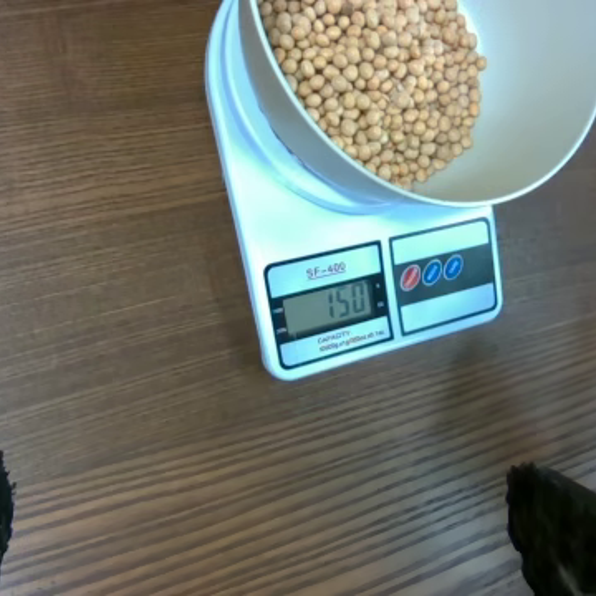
How far must the fingertips go to be at the white kitchen scale seen at x=262, y=189?
Answer: about 19.1cm
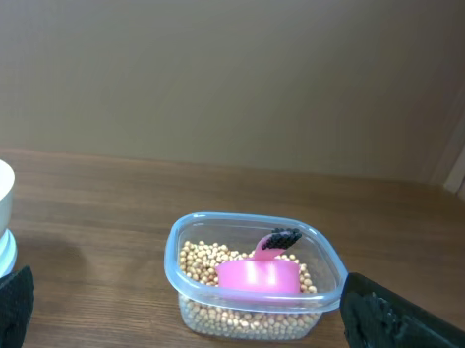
How far must the fingertips go to be at the pink scoop seen at x=261, y=275?
Answer: about 18.1cm
